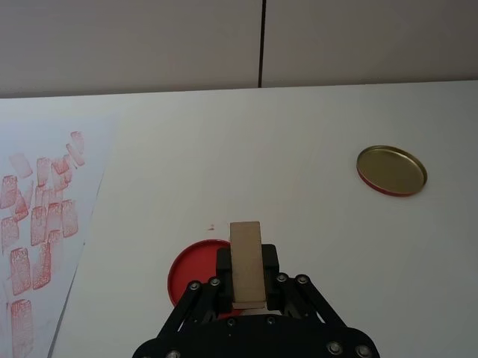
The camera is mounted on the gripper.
The range from the camera to the stamp is 16 cm.
Along its longest axis, the stamp measures 5 cm.
